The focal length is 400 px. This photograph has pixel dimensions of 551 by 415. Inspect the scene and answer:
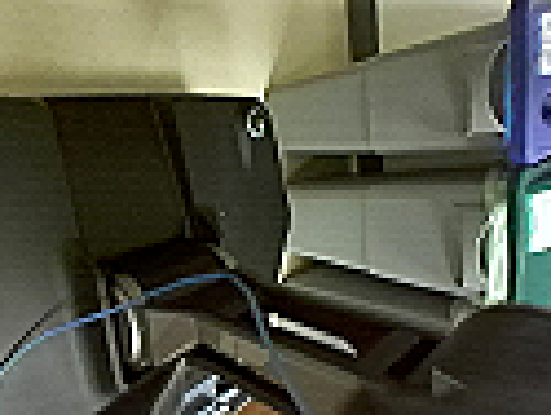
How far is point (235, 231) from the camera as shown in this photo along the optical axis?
0.72 metres

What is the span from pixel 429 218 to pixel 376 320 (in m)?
0.62

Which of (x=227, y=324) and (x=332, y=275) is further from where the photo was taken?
(x=332, y=275)

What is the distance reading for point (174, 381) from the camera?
0.12 m

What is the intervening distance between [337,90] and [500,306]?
2.714 ft

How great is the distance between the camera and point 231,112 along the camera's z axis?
28.85 inches

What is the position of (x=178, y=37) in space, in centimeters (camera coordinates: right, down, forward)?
(-23.8, -41.6, 96.0)

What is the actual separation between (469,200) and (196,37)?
29.04 inches

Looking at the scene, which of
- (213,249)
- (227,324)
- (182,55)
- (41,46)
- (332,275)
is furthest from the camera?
(332,275)

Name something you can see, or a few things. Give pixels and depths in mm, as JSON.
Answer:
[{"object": "green tag", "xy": [544, 231], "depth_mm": 816}]

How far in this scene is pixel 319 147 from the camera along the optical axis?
1089mm

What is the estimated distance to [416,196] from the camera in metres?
0.91

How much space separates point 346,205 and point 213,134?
1.486ft

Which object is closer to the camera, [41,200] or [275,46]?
[41,200]

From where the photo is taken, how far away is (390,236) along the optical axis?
951mm

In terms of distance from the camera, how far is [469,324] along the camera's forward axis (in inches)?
10.55

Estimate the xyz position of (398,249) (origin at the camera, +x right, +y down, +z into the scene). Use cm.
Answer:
(27.7, 9.5, 93.9)

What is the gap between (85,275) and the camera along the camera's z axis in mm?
499
